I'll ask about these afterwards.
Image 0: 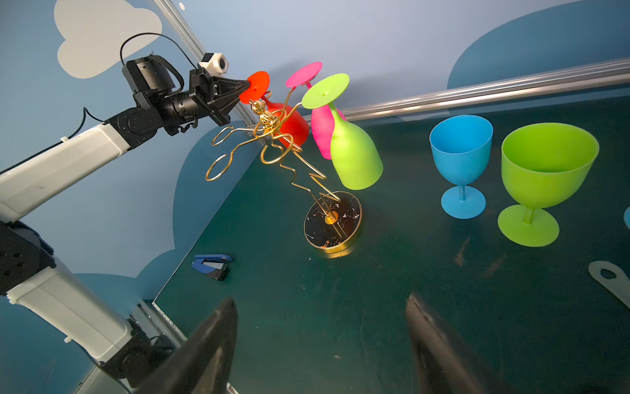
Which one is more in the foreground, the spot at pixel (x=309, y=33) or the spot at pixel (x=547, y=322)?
spot at pixel (x=547, y=322)
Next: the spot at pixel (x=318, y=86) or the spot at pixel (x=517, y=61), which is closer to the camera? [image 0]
spot at pixel (x=318, y=86)
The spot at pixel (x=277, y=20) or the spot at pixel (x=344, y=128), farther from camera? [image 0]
spot at pixel (x=277, y=20)
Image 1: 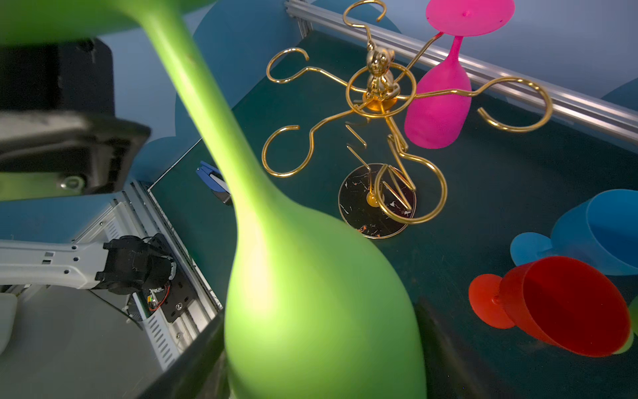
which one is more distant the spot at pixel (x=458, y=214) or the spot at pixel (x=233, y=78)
spot at pixel (x=233, y=78)
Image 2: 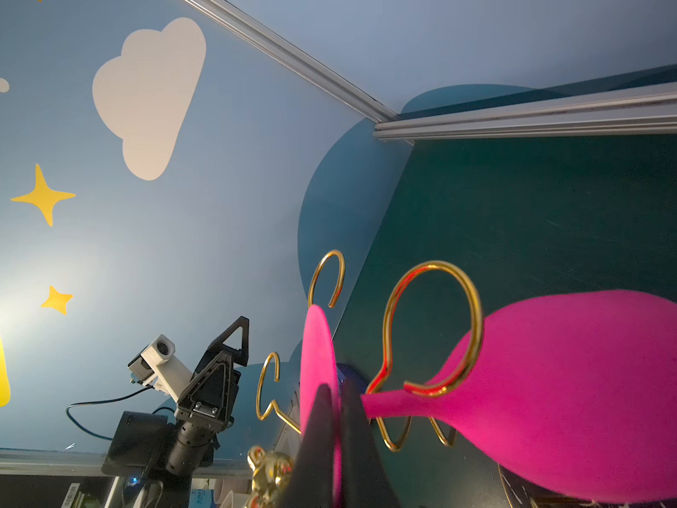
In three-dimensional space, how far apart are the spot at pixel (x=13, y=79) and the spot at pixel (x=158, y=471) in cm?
66.3
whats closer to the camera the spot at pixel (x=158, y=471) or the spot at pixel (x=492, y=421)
spot at pixel (x=492, y=421)
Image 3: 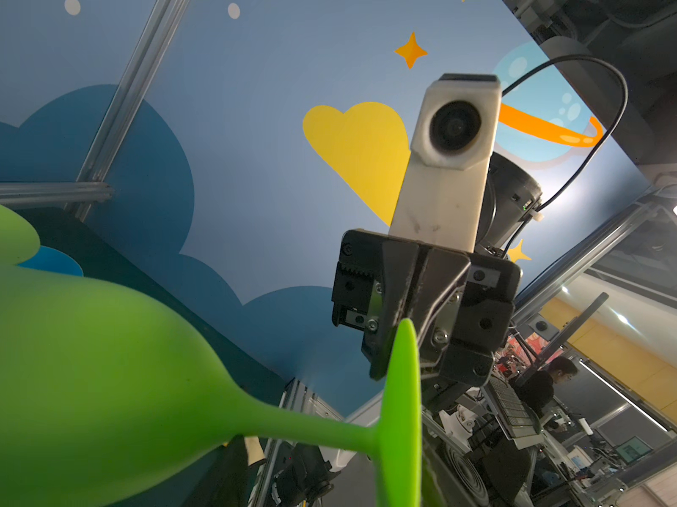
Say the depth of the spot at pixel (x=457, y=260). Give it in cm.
14.4
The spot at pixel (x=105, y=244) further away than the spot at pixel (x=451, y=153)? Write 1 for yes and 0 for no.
1
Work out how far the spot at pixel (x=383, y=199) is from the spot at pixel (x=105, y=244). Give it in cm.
69.1
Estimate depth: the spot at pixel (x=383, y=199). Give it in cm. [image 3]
70.9
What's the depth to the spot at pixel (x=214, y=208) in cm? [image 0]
91.5
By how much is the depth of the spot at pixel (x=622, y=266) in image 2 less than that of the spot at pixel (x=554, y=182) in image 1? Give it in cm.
11.0
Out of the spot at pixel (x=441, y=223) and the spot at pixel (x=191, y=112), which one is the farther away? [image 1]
spot at pixel (x=441, y=223)
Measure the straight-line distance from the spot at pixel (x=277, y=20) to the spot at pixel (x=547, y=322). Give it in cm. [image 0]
79.6
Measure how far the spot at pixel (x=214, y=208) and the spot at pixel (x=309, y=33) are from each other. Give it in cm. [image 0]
70.2
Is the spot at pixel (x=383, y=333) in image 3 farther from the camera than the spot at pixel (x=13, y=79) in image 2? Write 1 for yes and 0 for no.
0
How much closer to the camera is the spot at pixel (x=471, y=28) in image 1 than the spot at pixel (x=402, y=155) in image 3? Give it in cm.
47.7
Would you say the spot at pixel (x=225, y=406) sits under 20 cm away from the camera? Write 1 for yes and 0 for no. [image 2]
0
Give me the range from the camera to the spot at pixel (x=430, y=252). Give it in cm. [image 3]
14.8
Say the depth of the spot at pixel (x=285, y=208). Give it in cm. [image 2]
70.9
